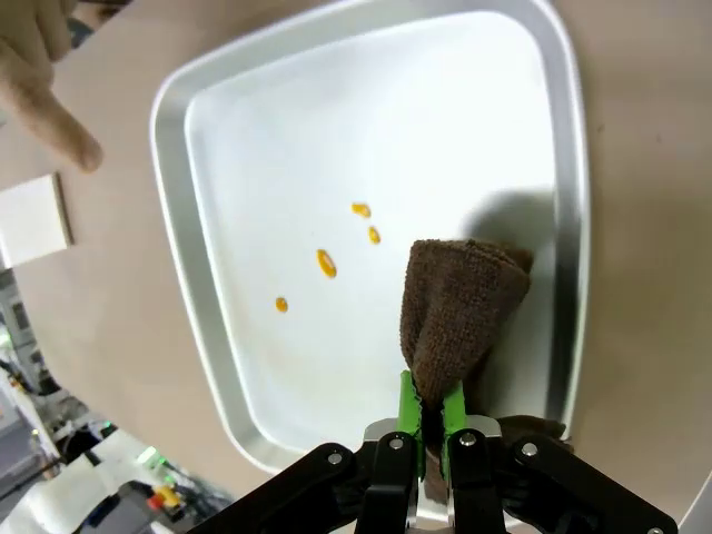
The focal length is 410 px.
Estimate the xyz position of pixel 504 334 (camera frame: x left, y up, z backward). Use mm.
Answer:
(-92, -33, -229)

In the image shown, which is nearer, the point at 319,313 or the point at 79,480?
the point at 319,313

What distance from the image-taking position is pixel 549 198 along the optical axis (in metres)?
0.19

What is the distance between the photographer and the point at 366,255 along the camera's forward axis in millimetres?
257

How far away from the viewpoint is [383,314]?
0.27m

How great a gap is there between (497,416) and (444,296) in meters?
0.17

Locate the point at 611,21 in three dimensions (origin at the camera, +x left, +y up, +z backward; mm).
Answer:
(-128, 126, -139)

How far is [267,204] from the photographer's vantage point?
0.923ft

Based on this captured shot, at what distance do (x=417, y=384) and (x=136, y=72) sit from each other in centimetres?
36.2

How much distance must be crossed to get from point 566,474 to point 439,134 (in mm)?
181

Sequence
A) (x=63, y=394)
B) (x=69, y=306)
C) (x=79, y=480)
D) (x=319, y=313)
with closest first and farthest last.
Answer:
(x=319, y=313), (x=69, y=306), (x=79, y=480), (x=63, y=394)

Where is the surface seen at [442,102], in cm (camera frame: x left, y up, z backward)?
(-5.0, 9.5, -20.2)

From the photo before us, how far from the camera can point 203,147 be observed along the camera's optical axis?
0.962 ft

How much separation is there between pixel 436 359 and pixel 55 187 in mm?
546

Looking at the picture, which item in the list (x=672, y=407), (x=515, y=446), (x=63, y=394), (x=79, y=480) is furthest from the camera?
(x=63, y=394)

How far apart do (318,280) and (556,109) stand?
187 millimetres

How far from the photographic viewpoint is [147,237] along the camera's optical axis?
0.37m

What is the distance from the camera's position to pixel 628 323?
0.618ft

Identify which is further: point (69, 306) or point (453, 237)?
point (69, 306)

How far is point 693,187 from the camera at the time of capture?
14.8 centimetres

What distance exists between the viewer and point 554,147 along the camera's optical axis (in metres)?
0.18

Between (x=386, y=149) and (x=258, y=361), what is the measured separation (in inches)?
8.35
